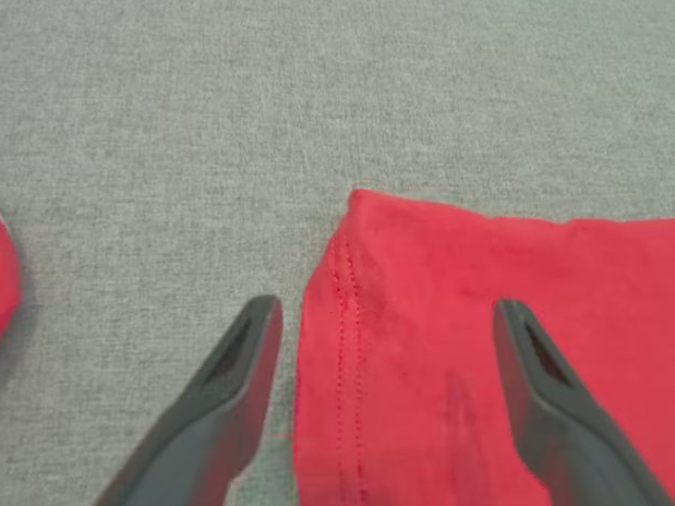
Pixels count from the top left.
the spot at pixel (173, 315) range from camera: 16 cm
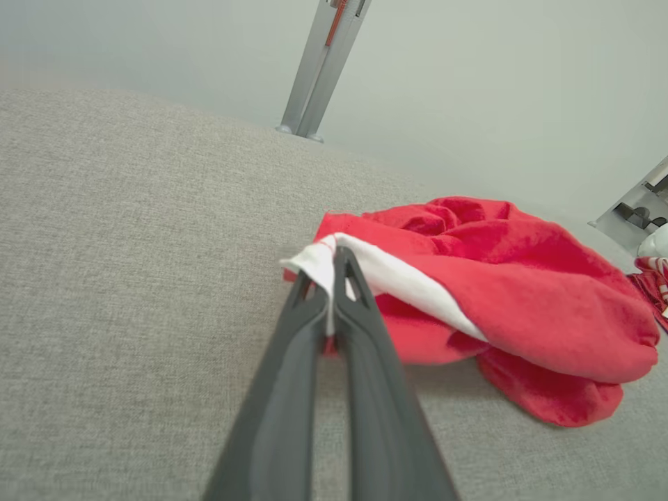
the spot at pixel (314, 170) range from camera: 33 cm
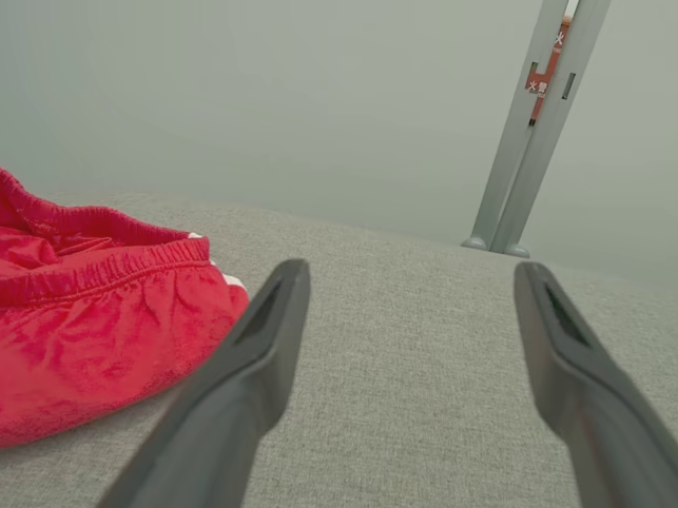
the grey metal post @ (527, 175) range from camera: 70 cm
